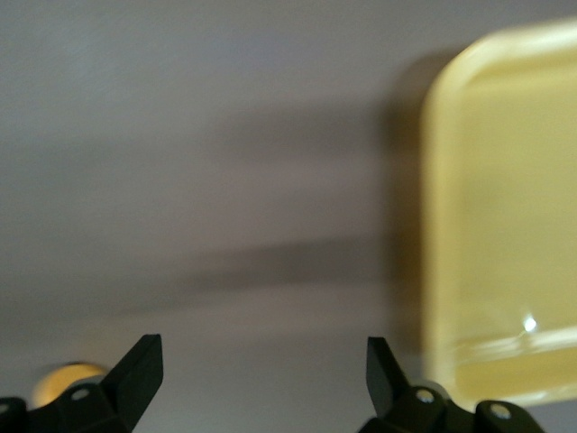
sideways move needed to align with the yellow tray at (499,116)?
right 14 cm
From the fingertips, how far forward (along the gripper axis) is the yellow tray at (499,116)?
6 cm
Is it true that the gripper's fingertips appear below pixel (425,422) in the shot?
no
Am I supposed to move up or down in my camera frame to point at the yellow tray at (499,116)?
up
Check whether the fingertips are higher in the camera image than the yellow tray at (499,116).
no
